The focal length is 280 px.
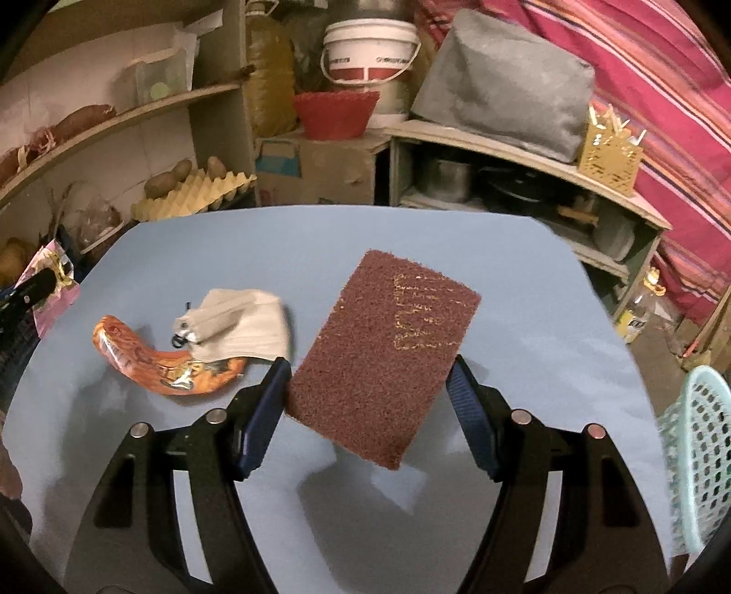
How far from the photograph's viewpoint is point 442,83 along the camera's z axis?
0.632 meters

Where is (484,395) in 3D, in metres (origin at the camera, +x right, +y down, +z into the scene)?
(0.040, 0.035, 0.084)

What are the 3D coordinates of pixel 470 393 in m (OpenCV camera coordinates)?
(0.037, 0.036, 0.089)

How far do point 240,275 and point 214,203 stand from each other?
1.377ft

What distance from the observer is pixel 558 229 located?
2.136 feet

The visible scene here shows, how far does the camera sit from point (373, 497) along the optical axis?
5.14 inches

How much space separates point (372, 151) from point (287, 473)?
585mm

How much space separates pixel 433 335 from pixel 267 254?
0.797 feet

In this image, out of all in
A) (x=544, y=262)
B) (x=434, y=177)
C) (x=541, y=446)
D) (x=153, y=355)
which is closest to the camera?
(x=541, y=446)

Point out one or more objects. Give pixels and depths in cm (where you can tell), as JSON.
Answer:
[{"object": "pale teal mesh basket", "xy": [694, 457]}, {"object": "orange snack wrapper", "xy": [160, 361], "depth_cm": 18.5}, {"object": "crumpled grey cloth pouch", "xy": [242, 329], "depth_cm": 20.1}]

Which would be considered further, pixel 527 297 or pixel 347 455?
pixel 527 297

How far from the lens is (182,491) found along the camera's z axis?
0.388 ft

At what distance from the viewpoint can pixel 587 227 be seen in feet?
2.134

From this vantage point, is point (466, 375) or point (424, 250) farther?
point (424, 250)

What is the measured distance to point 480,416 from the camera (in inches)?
3.05

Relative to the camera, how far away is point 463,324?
0.370 feet

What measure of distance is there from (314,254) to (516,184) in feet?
2.011

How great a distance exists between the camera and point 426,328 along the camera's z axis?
0.113 meters
